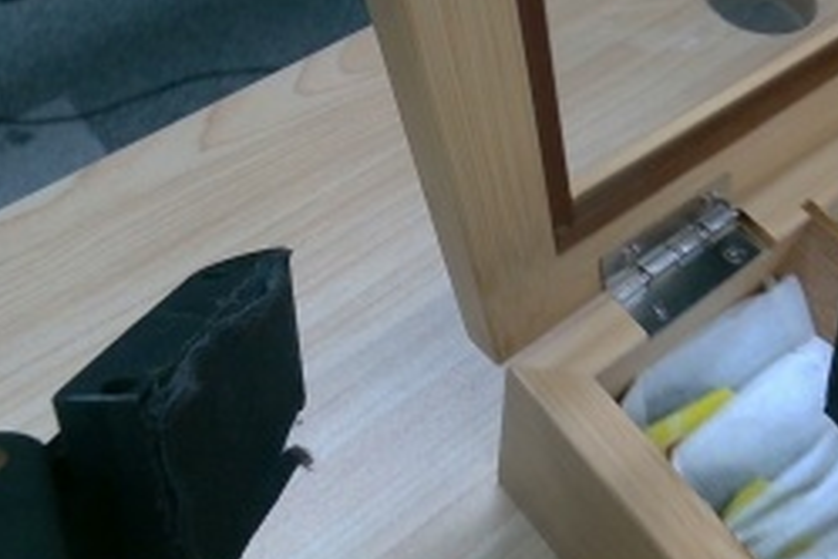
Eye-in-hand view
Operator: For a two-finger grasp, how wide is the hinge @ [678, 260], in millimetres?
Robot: 18 mm
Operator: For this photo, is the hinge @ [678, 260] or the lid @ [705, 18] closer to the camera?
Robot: the hinge
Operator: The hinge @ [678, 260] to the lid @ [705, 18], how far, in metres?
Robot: 0.197 m
